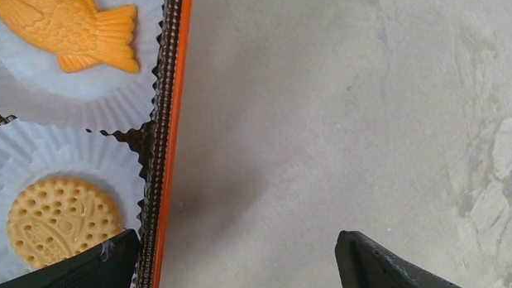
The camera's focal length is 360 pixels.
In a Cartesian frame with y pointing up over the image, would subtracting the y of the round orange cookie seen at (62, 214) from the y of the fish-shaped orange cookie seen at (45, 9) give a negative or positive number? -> positive
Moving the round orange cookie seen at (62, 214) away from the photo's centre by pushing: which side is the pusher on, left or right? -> right
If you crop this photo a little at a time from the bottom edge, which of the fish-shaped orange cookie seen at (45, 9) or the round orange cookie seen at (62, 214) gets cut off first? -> the round orange cookie
